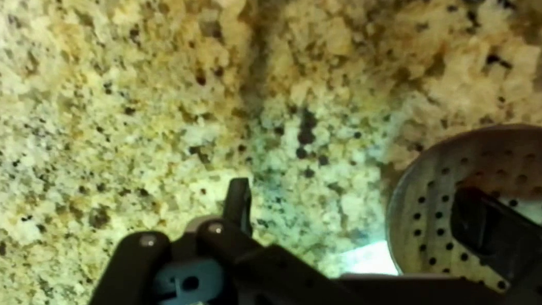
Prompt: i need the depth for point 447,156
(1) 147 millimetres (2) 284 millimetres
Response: 1

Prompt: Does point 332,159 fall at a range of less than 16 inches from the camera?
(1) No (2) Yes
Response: 2

